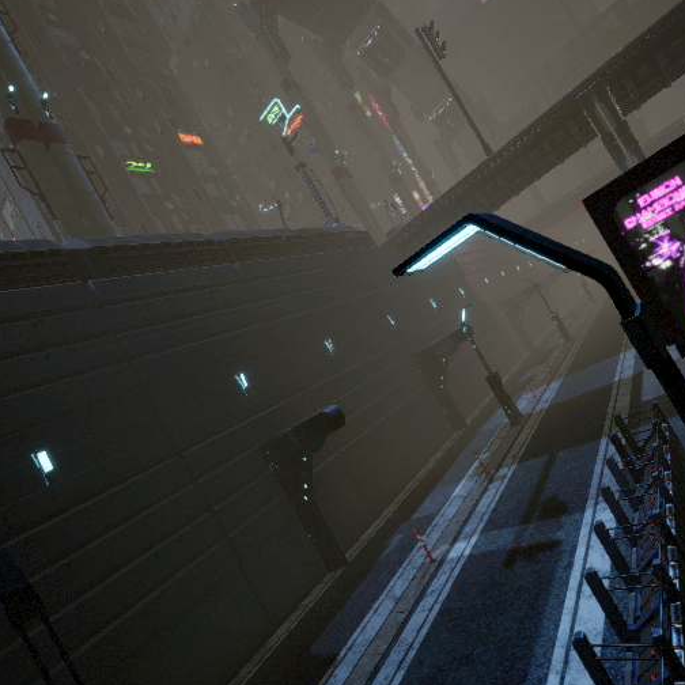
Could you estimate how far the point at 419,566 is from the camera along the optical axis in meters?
11.5

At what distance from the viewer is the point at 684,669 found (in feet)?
14.2

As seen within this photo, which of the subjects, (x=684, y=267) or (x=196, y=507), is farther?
(x=196, y=507)

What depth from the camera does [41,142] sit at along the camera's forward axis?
19805 millimetres

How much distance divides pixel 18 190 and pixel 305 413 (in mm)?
21462

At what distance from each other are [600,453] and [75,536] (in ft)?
45.6

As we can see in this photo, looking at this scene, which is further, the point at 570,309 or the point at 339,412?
the point at 570,309

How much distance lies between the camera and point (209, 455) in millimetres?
13361

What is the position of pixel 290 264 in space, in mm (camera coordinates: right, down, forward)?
(-2436, -3581, 20653)

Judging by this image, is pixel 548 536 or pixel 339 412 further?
pixel 339 412

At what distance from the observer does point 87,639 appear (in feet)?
31.0

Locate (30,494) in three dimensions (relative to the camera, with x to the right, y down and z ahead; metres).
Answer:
(-7.36, 3.60, 10.07)

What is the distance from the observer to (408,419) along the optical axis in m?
21.8

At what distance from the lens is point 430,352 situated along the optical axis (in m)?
23.7

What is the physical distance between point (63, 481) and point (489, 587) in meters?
10.4

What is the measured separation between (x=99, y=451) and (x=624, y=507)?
12.8 metres

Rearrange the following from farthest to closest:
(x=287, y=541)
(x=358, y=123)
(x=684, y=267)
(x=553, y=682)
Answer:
1. (x=358, y=123)
2. (x=287, y=541)
3. (x=684, y=267)
4. (x=553, y=682)

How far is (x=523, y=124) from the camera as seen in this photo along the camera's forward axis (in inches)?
2659

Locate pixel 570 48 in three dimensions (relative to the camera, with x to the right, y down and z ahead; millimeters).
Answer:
(30355, -38931, 60810)

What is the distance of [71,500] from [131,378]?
145 inches

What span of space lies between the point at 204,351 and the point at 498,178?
19.0 meters

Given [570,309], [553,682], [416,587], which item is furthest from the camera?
[570,309]

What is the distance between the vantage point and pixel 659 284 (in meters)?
8.06
